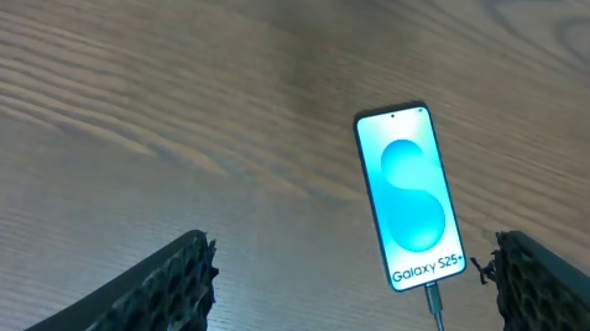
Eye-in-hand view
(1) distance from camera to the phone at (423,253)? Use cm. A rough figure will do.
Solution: The phone at (423,253) sits about 36 cm away.
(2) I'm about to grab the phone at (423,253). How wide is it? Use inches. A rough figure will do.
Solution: Approximately 3 in.
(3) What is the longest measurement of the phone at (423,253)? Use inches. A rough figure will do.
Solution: I make the phone at (423,253) about 6 in.
